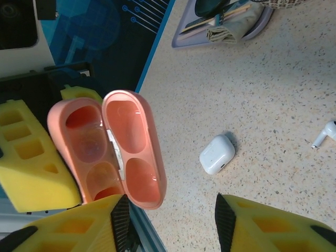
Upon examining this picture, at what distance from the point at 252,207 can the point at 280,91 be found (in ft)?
0.787

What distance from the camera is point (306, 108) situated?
23.5cm

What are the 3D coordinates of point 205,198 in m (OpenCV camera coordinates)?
(0.058, 0.110, 0.321)

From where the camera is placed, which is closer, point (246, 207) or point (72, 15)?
point (246, 207)

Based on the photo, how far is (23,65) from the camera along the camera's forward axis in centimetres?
12.9

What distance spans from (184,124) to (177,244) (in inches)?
8.66

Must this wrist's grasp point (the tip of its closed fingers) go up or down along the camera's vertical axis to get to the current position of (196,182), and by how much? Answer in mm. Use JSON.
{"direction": "down", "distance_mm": 58}

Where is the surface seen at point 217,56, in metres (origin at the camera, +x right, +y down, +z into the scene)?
(0.096, -0.141, 0.402)

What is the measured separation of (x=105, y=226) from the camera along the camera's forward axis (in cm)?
6.3

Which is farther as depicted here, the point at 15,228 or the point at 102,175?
the point at 15,228

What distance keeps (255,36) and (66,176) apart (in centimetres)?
35.2

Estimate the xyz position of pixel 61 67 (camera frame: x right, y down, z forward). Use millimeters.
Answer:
(-77, -43, 146)

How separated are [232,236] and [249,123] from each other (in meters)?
0.247

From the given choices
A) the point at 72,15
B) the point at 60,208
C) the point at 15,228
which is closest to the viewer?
the point at 60,208

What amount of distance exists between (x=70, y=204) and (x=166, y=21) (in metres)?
0.745

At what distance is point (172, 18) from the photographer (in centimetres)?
65.9

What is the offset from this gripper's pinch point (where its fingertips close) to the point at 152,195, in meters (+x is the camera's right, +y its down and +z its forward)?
(-0.009, -0.002, 0.006)

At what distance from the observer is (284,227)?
2.51 inches

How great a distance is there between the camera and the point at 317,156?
21.2cm

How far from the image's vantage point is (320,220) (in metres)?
0.195

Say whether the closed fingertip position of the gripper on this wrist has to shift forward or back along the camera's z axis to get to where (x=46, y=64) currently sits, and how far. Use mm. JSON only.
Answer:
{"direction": "forward", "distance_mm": 51}

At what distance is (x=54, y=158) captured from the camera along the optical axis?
0.308ft

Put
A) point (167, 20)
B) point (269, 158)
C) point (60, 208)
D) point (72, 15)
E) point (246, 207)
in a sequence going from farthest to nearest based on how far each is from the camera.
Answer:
point (167, 20)
point (72, 15)
point (269, 158)
point (60, 208)
point (246, 207)

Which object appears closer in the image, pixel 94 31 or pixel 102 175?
pixel 102 175

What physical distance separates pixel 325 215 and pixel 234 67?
0.812 ft

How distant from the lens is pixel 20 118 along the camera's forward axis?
0.343 feet

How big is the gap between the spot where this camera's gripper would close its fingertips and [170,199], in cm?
31.7
